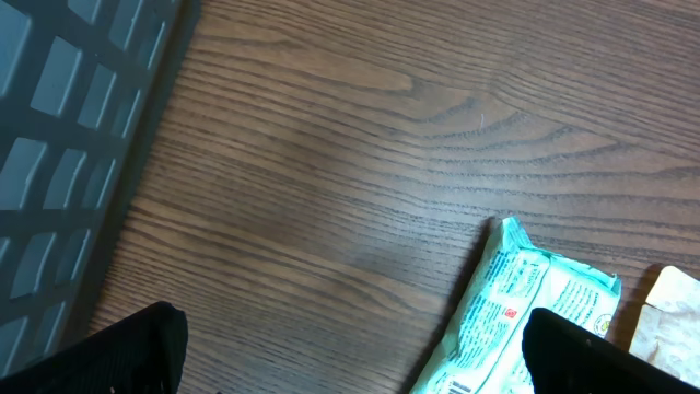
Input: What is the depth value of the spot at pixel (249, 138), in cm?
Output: About 21.9 cm.
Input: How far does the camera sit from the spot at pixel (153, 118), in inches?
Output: About 8.3 in.
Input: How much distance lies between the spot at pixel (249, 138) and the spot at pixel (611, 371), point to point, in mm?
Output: About 202 mm.
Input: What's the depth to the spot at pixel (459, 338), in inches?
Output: About 7.5 in.
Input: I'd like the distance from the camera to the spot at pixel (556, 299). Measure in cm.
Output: About 18.2 cm.
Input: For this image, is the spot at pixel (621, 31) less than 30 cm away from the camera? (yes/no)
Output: Yes.
